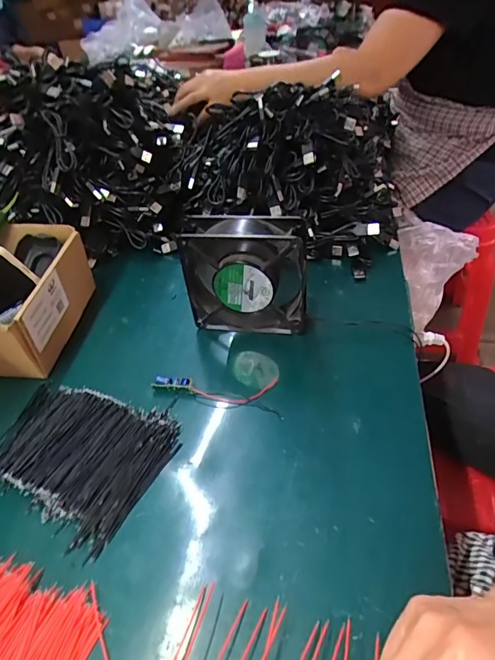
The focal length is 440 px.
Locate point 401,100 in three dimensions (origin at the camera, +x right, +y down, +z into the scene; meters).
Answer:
(0.334, -0.498, 0.962)

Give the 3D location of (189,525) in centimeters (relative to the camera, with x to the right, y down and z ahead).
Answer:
(-4.3, 14.7, 33.1)

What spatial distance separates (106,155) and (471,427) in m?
0.566

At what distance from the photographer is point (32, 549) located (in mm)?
328

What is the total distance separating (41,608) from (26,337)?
0.230 m

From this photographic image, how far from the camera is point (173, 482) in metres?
0.359

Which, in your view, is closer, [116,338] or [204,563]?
[204,563]

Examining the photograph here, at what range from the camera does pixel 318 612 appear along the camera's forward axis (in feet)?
0.923

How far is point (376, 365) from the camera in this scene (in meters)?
0.429

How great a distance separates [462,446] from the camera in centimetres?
56.0

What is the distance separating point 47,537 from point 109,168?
0.424 metres

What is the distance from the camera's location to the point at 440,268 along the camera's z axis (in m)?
0.861

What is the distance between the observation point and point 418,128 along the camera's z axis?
960mm

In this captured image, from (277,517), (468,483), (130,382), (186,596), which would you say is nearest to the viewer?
(186,596)

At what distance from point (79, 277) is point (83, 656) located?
37.3cm

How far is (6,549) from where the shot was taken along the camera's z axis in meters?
0.328

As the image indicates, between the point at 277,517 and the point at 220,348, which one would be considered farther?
the point at 220,348

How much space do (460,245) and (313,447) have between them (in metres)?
0.649

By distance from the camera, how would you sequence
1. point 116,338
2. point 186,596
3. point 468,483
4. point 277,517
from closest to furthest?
point 186,596, point 277,517, point 116,338, point 468,483

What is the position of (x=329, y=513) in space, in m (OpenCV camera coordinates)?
(0.060, 0.136, 0.326)

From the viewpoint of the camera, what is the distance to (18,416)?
425 mm

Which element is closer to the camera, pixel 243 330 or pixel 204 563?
pixel 204 563

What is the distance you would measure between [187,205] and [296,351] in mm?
284
